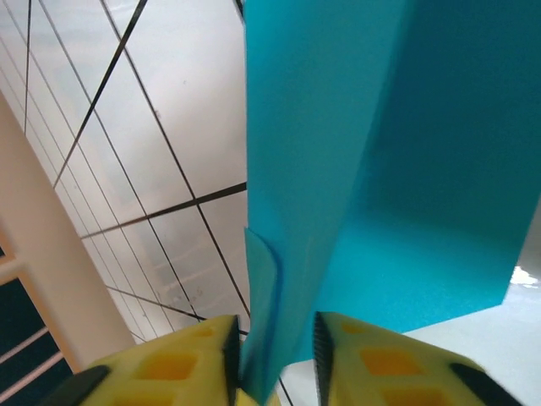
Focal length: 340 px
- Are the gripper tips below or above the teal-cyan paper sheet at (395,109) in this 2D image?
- Below
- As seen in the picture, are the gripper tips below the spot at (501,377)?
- No
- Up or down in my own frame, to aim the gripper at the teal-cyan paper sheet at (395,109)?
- Up
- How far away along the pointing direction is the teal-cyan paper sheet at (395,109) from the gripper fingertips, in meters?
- ~0.025 meters
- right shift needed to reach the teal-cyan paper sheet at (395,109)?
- Yes
